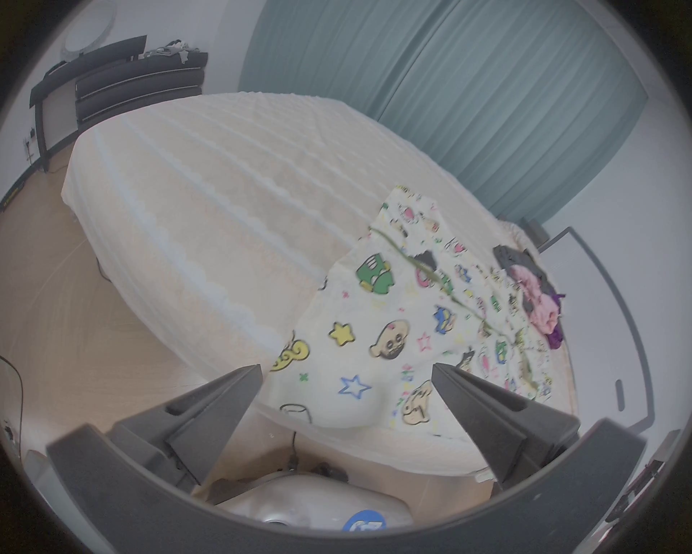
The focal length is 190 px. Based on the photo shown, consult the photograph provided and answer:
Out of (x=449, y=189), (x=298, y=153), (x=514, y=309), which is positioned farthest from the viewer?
(x=449, y=189)

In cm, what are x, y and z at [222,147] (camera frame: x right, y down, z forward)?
(-19.9, -21.1, 23.2)

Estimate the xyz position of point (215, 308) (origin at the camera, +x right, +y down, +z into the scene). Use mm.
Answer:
(-105, 26, 132)

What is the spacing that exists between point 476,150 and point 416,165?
0.979m

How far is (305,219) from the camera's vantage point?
0.223 m

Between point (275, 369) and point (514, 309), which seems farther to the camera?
point (514, 309)

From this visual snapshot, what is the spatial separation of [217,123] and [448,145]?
5.167 ft

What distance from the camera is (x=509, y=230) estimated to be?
3.458 ft

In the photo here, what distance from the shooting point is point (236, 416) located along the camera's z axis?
6.6 centimetres

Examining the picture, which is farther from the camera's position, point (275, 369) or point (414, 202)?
point (414, 202)

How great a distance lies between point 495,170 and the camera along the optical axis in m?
1.122

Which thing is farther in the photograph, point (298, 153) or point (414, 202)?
point (414, 202)

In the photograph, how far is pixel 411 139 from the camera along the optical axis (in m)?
1.246

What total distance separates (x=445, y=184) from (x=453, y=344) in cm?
83.6

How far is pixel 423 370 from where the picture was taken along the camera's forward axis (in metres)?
0.171

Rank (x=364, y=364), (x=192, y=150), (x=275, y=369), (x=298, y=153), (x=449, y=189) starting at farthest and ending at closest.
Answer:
(x=449, y=189) → (x=298, y=153) → (x=192, y=150) → (x=364, y=364) → (x=275, y=369)

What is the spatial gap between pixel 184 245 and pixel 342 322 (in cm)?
16.3

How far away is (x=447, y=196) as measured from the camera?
25.30 inches

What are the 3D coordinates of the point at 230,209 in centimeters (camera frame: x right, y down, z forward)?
(-12.6, -7.5, 17.8)

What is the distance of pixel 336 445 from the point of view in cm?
14.7

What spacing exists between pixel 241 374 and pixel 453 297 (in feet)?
0.959

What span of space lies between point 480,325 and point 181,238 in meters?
0.421

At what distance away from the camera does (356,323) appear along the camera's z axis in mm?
170
